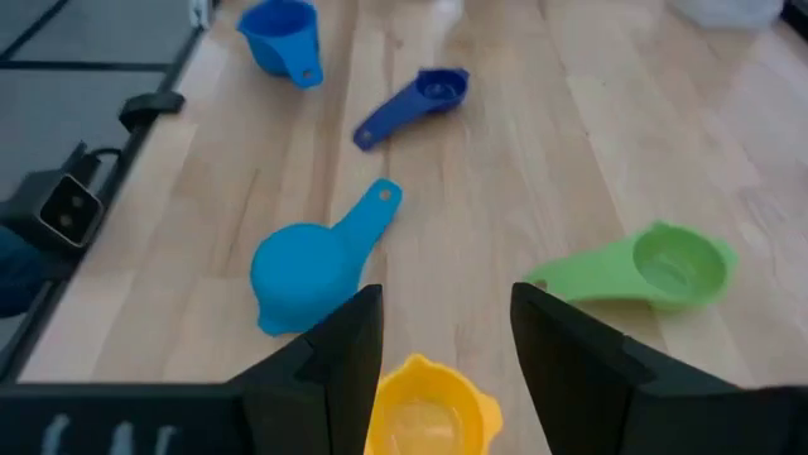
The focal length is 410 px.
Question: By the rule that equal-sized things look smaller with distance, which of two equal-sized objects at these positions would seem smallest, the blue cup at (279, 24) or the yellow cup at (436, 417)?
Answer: the blue cup

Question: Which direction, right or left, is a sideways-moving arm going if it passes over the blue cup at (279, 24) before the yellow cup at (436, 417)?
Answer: right

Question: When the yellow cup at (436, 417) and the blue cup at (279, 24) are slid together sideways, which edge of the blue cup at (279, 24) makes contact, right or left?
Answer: right

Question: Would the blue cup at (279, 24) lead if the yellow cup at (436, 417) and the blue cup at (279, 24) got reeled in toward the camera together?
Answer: no

